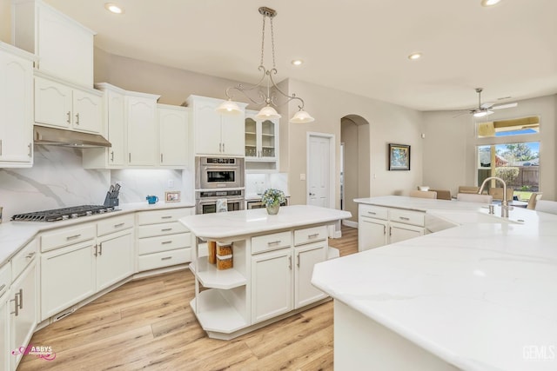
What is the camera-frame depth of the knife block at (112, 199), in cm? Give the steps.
Edges: (103, 202), (119, 202)
Real size parallel to the image plane ≈ 19.8 cm
Apparent size = 119 - 103 = 16 px
Focal length ≈ 250 px
Distance = focal length * real size / apparent size = 250 * 19.8 / 16 = 309.4 cm
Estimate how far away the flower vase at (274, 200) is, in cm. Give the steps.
Edges: (273, 188), (273, 215)
Real size parallel to the image plane ≈ 26.7 cm
Apparent size = 215 - 188 = 27 px
Distance = focal length * real size / apparent size = 250 * 26.7 / 27 = 247.2 cm
